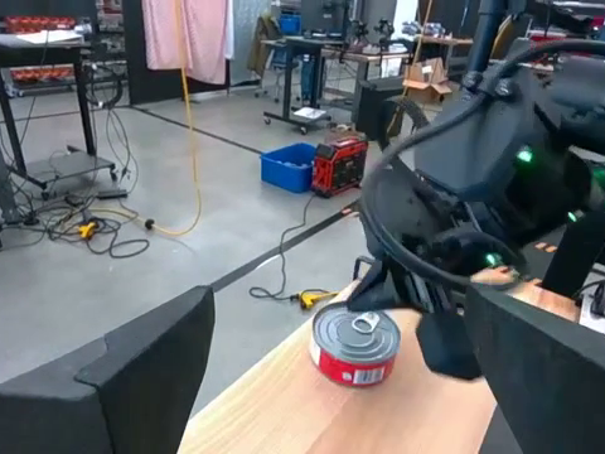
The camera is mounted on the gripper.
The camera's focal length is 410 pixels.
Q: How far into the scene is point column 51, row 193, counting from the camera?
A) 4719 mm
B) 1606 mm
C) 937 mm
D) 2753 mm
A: D)
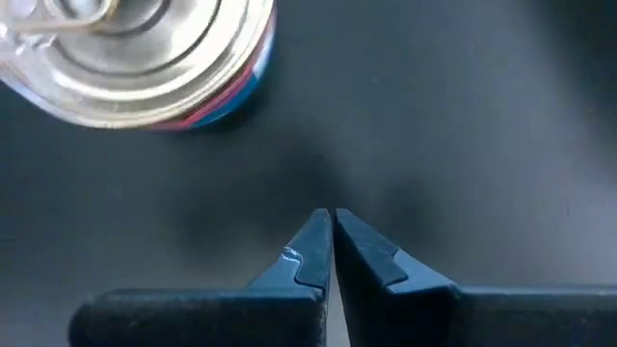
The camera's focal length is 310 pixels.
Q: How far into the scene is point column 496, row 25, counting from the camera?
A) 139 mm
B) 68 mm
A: A)
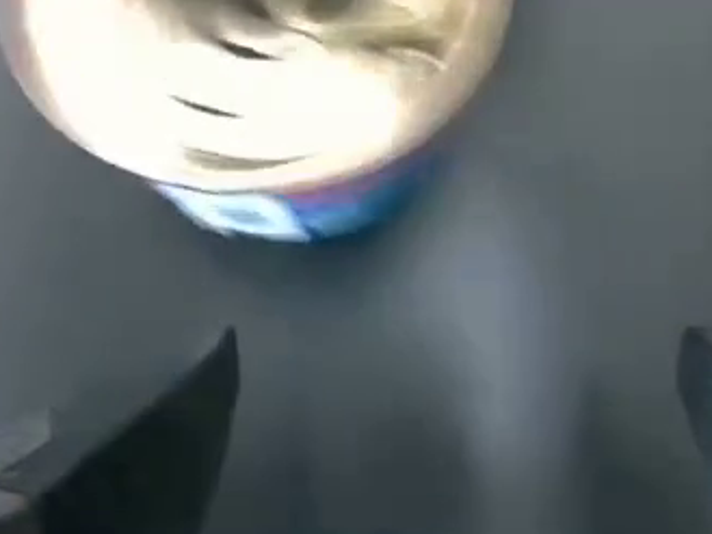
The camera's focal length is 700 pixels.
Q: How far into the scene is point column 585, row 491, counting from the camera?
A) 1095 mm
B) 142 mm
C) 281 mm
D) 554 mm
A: B)
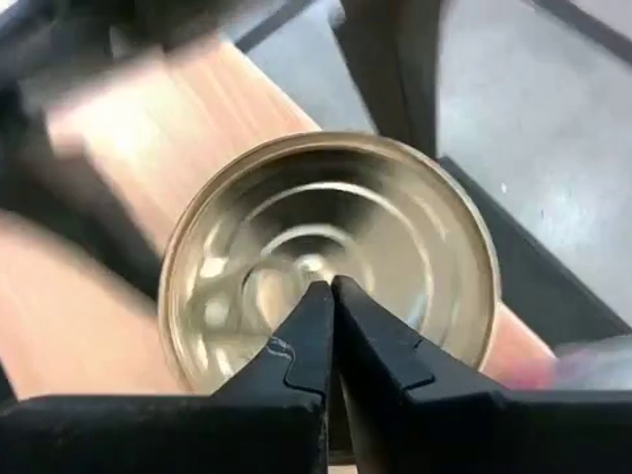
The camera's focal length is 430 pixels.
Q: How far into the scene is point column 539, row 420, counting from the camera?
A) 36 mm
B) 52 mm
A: A)
